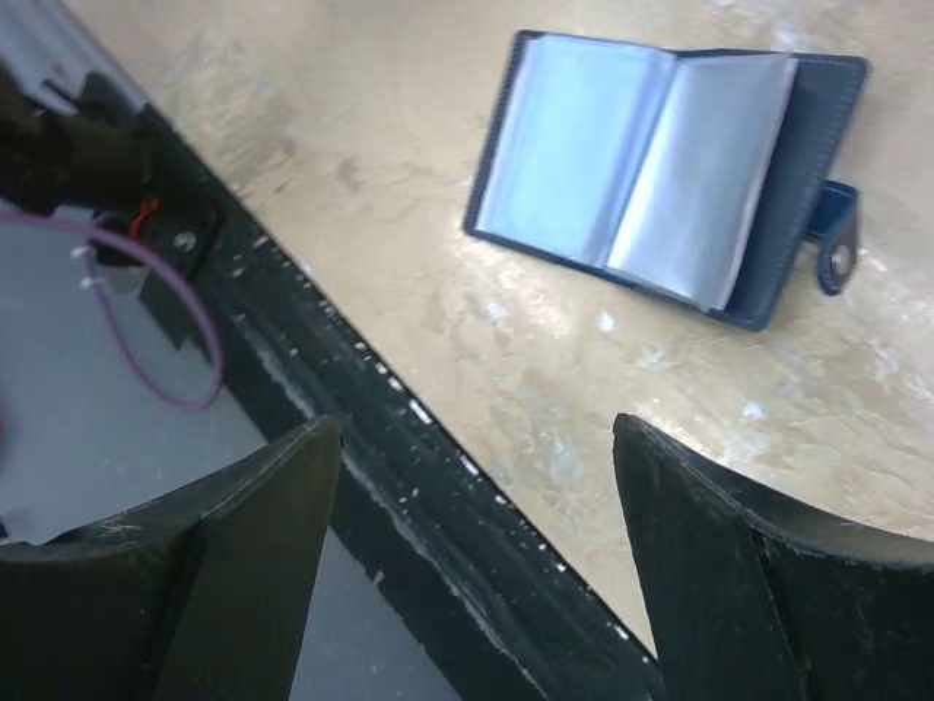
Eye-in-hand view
<question>Please provide the camera-relative position of the wallet as an (x, y, z) triple in cm, using the convention x right, y up, z backward.</question>
<answer>[7.8, 8.0, -24.4]</answer>
